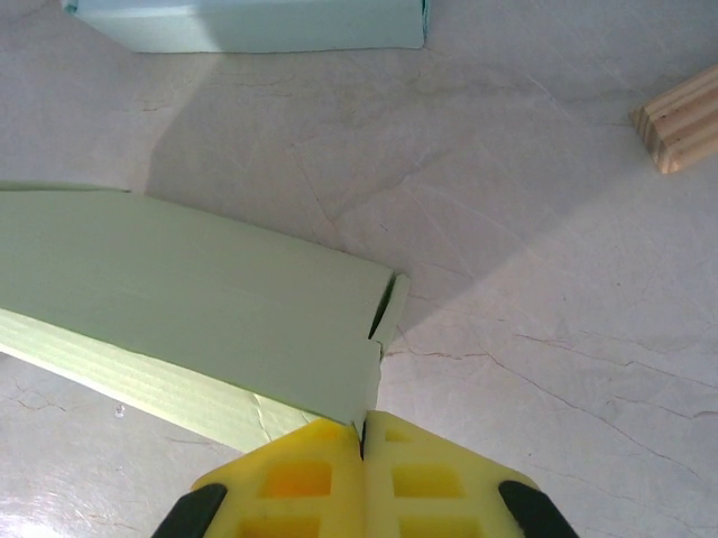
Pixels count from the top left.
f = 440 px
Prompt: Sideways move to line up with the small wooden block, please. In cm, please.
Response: 12.3 cm to the right, approximately.

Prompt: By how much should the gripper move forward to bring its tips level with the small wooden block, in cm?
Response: The small wooden block is 10.7 cm ahead.

